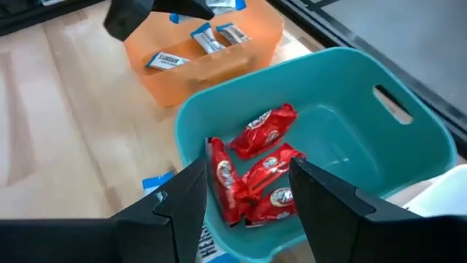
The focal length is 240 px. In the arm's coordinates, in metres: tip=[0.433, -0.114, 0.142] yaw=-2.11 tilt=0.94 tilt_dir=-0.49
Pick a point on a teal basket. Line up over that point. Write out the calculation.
Teal basket: at (365, 139)
Going straight down, the gripper lands at: (253, 230)
Error right in the picture ≈ 0.128 m
Error up in the picture ≈ 0.093 m
Picture right, in the arm's axes = (cos(yaw), sin(yaw)) = (cos(-2.11), sin(-2.11)) = (-0.513, -0.858)
Picture up, in the arm's axes = (-sin(yaw), cos(yaw)) = (0.858, -0.513)
Move = error right * picture right + error up * picture up = 0.128 * (-0.513, -0.858) + 0.093 * (0.858, -0.513) = (0.014, -0.158) m
Goal = tip + move = (0.433, -0.114) + (0.014, -0.158) = (0.447, -0.272) m
Length of the move = sqrt(0.014^2 + (-0.158)^2) = 0.159 m
Lined up to begin with (within 0.02 m)? 0.159 >= 0.02, so no
